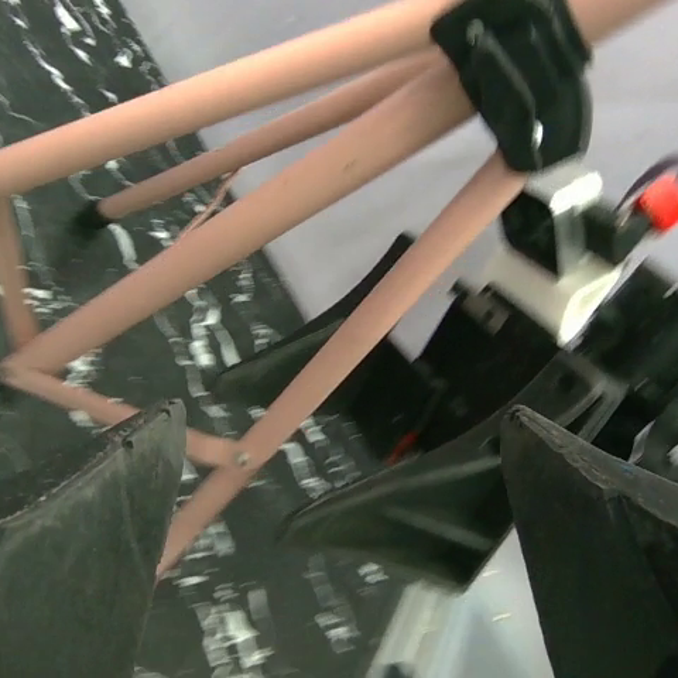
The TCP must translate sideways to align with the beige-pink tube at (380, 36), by 0.010 m to the right.
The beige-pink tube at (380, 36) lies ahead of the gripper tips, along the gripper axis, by 0.074 m.
